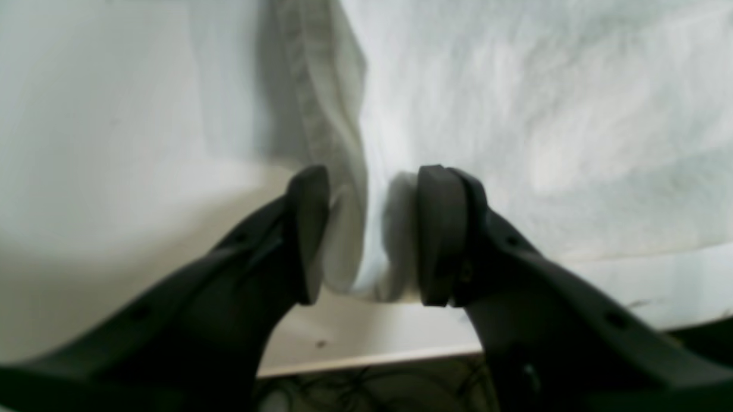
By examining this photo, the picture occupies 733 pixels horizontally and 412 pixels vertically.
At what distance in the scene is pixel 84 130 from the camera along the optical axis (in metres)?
0.13

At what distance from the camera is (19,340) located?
0.476 feet

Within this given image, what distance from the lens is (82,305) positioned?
141 millimetres

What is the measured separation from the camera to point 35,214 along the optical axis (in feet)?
0.45

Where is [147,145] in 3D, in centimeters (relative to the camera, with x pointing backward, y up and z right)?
(-13.3, 2.4, -8.8)

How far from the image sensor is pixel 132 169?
0.13m

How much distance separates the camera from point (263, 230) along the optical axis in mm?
80

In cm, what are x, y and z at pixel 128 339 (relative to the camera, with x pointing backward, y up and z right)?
(-5.2, -2.1, -3.8)

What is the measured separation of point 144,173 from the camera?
0.13 m

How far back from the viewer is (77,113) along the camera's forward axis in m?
0.13

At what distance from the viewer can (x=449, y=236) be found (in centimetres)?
7.8
